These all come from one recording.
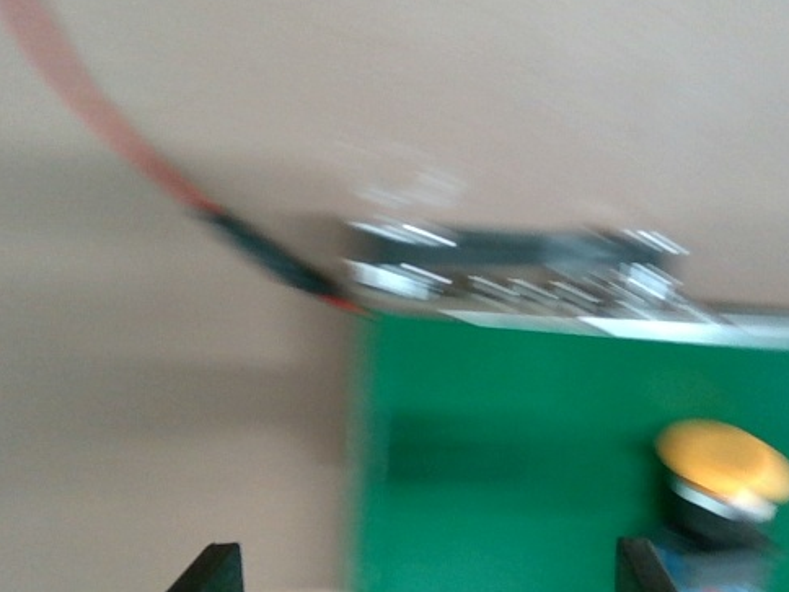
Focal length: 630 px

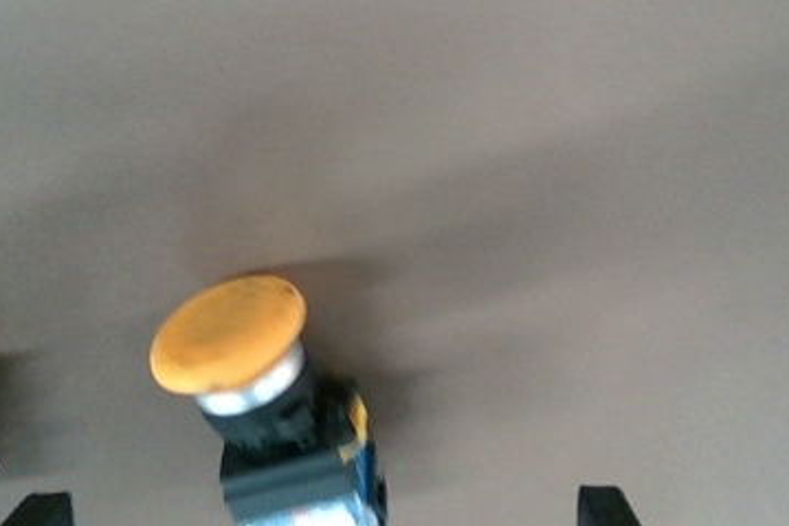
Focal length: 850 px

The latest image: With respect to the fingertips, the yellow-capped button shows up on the left side of the frame.
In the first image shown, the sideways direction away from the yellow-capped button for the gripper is left.
